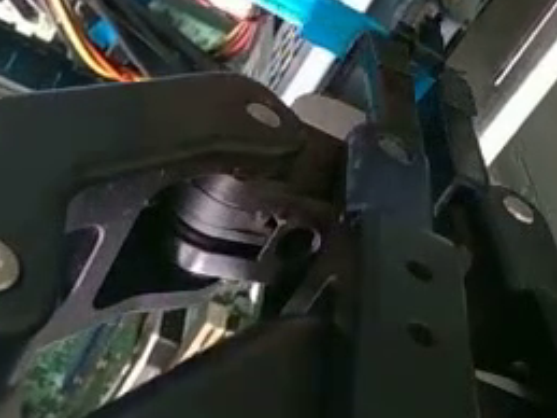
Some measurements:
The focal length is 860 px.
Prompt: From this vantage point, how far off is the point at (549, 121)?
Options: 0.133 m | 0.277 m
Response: 0.277 m

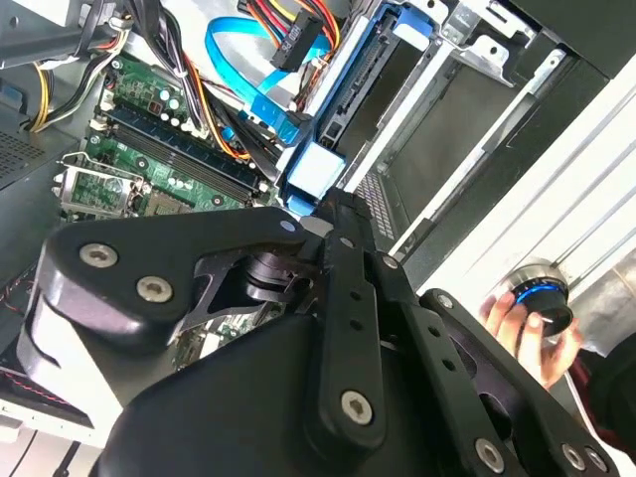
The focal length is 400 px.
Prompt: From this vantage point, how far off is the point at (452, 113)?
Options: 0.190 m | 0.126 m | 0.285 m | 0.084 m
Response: 0.285 m

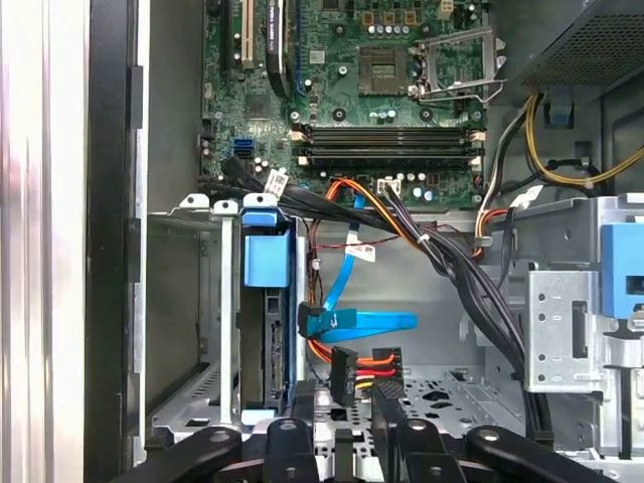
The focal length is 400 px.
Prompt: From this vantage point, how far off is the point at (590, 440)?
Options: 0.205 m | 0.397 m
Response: 0.205 m

